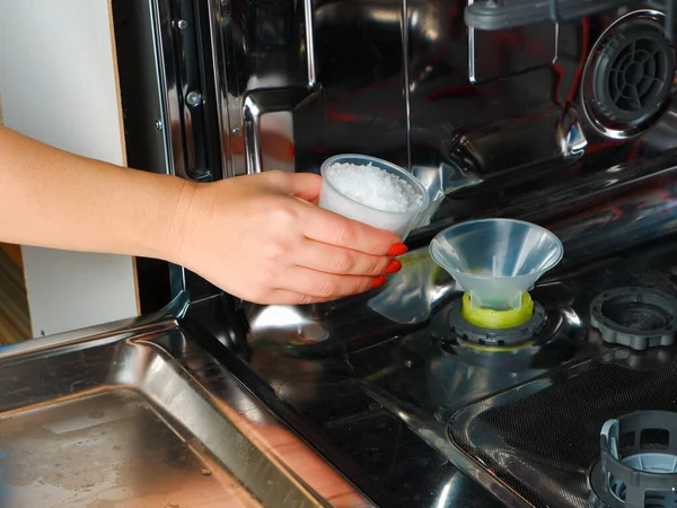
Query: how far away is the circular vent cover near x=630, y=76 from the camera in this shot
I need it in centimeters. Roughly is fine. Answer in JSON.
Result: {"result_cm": 124}
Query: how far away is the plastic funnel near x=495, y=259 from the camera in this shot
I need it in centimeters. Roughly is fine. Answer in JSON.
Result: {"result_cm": 117}
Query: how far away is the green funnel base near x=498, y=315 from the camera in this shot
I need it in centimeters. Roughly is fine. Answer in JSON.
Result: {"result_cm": 113}
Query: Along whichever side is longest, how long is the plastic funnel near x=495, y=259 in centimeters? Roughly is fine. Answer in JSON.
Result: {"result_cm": 9}
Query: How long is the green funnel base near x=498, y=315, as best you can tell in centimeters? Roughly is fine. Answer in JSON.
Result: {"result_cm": 5}
